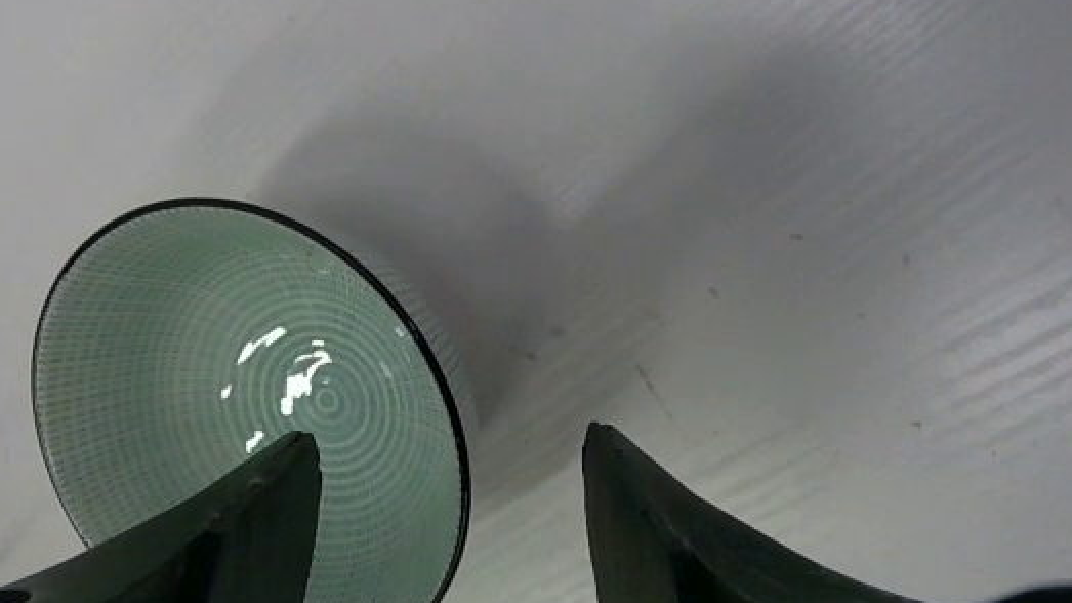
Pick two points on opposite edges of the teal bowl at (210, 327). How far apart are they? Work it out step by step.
Actual size ≈ 10.7 cm
Edges: (51, 291), (464, 540)
Size in the image = √((464 - 51)² + (540 - 291)²) = 482 px
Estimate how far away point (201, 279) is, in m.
0.194
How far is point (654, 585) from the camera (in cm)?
9.3
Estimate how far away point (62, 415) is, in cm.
19.5
